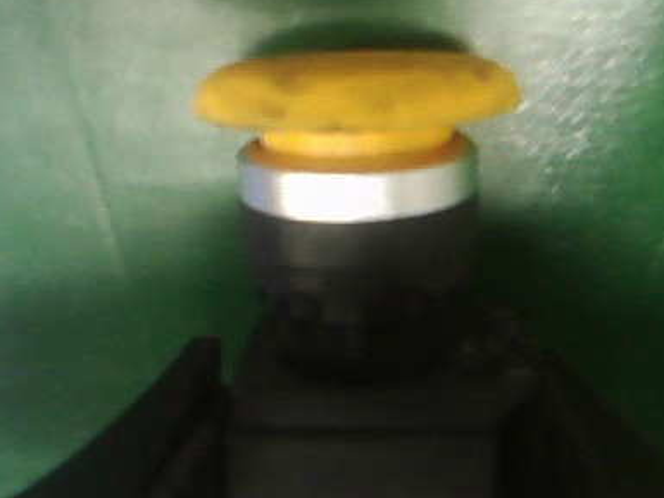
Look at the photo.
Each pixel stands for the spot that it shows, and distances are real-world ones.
**Question:** What is the Euclidean distance between pixel [514, 323] and pixel [607, 143]? Roughly is fine. Say it as you would aloud.
**Answer:** One inch.

**Question:** What distance separates pixel [357, 404] from pixel [647, 266]? Roughly is fine. Say it as you would aloud.
**Answer:** Two inches.

**Question:** Can you estimate how far pixel [280, 459] is from pixel [328, 83]? Roughly is fine. Say it as you would aloud.
**Answer:** Two inches.

**Question:** Can you tell how far pixel [357, 404] is from the camera? Roughly is fine. Say it as you would aloud.
**Answer:** Four inches.

**Question:** Figure out whether pixel [514, 323] or pixel [328, 83] is nearer the camera.
**Answer:** Pixel [328, 83].

**Question:** What's the camera's distance to pixel [647, 266]? Roughly is fine. Say it as you would aloud.
**Answer:** Five inches.

**Question:** What's the distance to pixel [280, 459] from the camera position? Roughly is fine. Say it as you would aloud.
**Answer:** Four inches.

